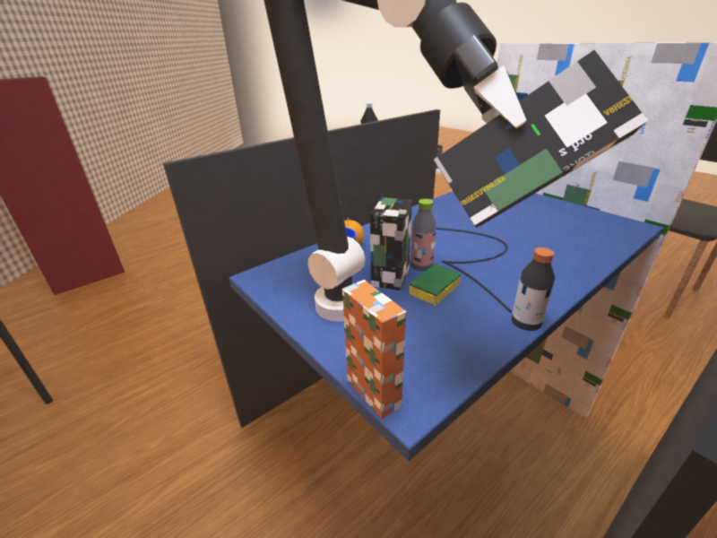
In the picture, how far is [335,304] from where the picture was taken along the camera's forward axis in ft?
2.357

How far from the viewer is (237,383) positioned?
133.7 cm

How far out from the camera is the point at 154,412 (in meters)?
1.510

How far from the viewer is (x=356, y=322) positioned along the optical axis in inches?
20.09

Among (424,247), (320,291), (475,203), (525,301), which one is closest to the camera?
(475,203)

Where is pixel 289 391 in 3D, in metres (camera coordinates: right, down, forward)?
(-0.276, 0.487, 1.527)

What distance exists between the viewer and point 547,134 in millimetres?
387

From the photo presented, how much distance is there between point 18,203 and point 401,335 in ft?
7.761

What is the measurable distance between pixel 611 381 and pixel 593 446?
36.5 centimetres

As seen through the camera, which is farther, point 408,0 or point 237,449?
point 237,449

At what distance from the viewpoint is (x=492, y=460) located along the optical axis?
130.2cm

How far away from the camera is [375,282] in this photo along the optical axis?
82.0 cm

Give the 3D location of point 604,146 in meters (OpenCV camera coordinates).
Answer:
(0.237, -0.118, 0.370)

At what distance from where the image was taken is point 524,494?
120.4cm

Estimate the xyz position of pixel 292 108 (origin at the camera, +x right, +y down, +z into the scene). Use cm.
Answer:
(-10.0, -24.2, 58.0)

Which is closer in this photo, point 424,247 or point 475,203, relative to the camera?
point 475,203

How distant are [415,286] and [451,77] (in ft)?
1.365

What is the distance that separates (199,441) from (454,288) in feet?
3.733

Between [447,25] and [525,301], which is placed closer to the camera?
[447,25]

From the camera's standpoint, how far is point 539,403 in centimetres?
149.7

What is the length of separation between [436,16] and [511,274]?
573 millimetres

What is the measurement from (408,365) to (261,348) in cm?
83.9

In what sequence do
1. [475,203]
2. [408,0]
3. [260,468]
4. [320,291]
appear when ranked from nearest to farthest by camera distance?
[475,203] < [408,0] < [320,291] < [260,468]
